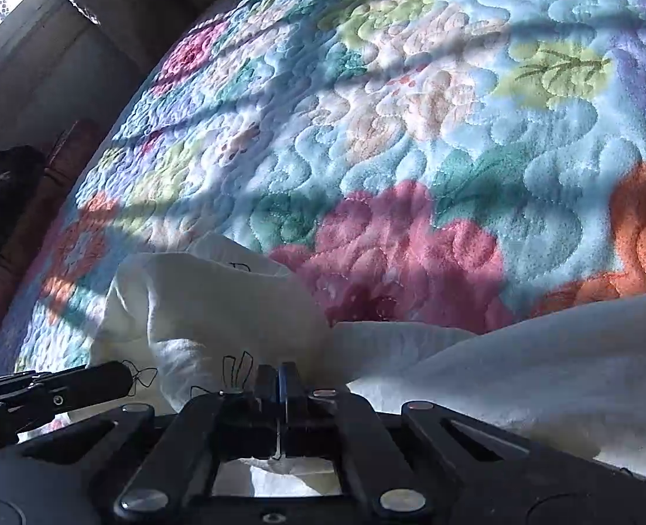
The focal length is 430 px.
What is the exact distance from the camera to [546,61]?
0.200 metres

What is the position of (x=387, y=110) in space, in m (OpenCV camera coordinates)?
(0.042, -0.096, 0.263)

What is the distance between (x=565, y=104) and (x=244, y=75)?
32.9 centimetres

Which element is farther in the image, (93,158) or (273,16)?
(93,158)

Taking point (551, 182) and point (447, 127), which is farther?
point (447, 127)

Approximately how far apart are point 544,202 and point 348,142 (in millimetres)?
138

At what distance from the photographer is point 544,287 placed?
0.152 m

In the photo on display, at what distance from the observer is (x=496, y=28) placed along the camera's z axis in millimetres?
235

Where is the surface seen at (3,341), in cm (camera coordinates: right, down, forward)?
(-45.3, 11.1, 49.4)

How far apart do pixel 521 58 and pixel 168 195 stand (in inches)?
12.08

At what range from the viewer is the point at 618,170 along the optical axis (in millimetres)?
151

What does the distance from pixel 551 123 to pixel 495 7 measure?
125mm

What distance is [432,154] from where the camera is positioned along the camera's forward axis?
0.222 m

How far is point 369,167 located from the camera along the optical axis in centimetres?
24.7

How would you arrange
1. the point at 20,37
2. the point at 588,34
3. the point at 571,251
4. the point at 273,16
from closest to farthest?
1. the point at 571,251
2. the point at 588,34
3. the point at 273,16
4. the point at 20,37

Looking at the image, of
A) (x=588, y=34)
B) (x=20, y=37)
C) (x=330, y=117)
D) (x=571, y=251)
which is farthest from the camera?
(x=20, y=37)

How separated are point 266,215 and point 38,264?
0.450m

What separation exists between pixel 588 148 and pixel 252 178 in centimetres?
22.3

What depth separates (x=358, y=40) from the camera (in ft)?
1.089

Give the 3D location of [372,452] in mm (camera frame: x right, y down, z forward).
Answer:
(9, 33, 70)

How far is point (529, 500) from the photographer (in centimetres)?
5.5

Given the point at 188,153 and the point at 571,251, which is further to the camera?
the point at 188,153

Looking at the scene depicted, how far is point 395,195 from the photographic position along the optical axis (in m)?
0.223
